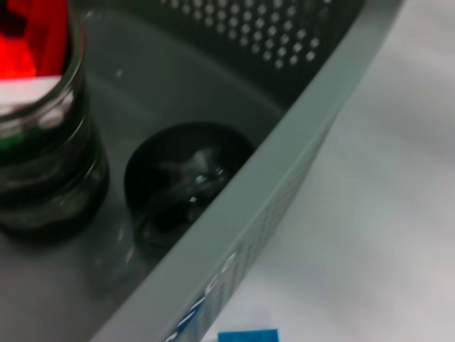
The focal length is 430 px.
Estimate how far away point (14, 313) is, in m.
0.232
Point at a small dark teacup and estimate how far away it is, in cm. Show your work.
Location: (186, 179)
Edges: (133, 223), (218, 124)
Apparent size = sqrt((218 - 133)^2 + (223 - 124)^2) = 130 px
Real size ≈ 6.5 cm
Distance = focal length * real size / apparent size = 430 * 6.5 / 130 = 21.5 cm
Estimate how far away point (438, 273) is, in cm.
26.0
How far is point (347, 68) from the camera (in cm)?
12.5
